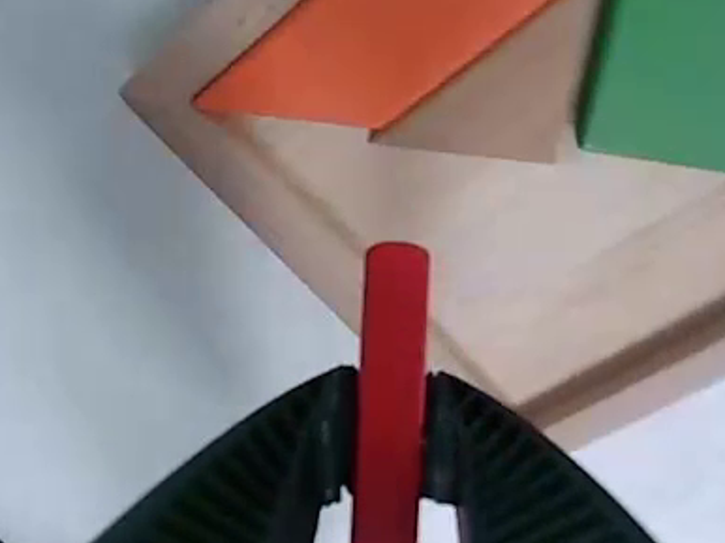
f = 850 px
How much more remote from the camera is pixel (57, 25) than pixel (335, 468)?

About 4.5 cm

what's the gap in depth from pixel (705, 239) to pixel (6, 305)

About 3.0 cm

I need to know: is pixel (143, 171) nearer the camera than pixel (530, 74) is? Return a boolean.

False

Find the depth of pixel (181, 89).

About 16.3 cm

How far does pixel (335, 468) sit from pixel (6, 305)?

About 11.8 cm

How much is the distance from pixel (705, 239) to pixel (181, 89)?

About 11.0 cm

